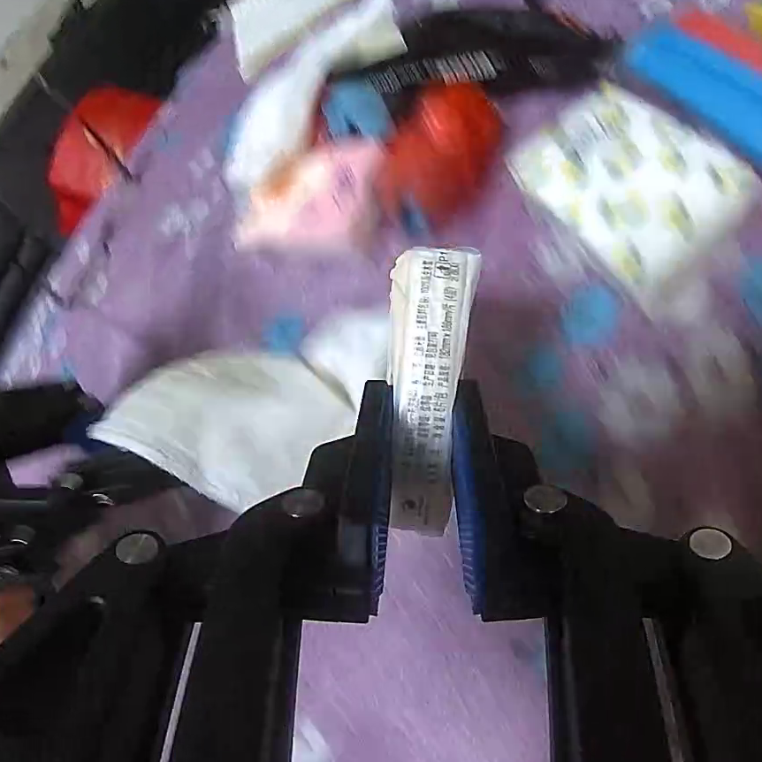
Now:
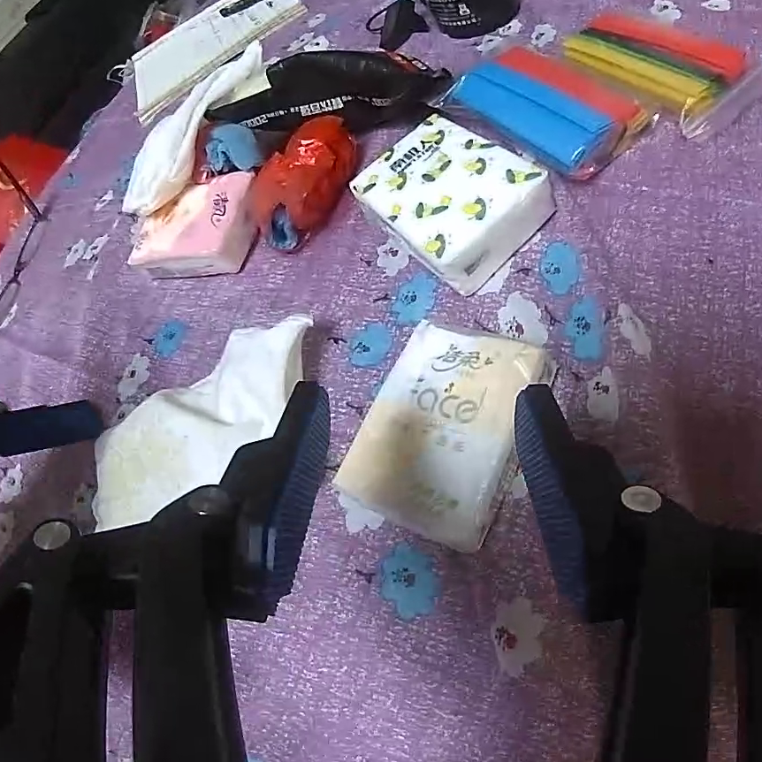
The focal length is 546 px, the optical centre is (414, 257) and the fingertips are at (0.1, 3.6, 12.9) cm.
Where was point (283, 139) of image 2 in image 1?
[421, 109]
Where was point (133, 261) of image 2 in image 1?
[240, 240]
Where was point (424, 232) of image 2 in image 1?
[613, 238]
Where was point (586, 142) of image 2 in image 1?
out of view
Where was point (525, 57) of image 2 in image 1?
[710, 25]
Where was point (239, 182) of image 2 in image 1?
[368, 158]
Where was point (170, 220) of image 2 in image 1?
[284, 196]
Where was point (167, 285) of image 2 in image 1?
[281, 272]
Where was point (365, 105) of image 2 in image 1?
[521, 74]
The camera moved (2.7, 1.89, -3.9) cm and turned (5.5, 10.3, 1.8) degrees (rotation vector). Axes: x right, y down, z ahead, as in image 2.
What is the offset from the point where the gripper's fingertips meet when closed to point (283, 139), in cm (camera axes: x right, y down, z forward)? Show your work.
Match in image 1: (421, 109)
Lens distortion: too large to triangulate
Depth by eye ≈ 28.5 cm
Right of the camera ≈ -7.1 cm
Down from the camera ≈ -6.4 cm
From the fingertips = (right, down, depth) − fingertips = (-7.1, -6.4, 28.5) − (0.1, 3.6, 12.9) = (-7.2, -10.0, 15.6) cm
Would closing now pinch that exact spot? no
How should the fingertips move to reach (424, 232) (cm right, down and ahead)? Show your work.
Match in image 1: (613, 238)
Lens distortion: too large to triangulate
Depth by eye ≈ 19.7 cm
Right of the camera = (x − centre x) × depth ÷ focal length = (424 − 414) × 19.7 ÷ 546 = 0.4 cm
Down from the camera = (y − centre y) × depth ÷ focal length = (232 − 257) × 19.7 ÷ 546 = -0.9 cm
From the fingertips = (right, down, depth) − fingertips = (0.4, -0.9, 19.7) − (0.1, 3.6, 12.9) = (0.3, -4.5, 6.8) cm
Would closing now pinch that exact spot? no
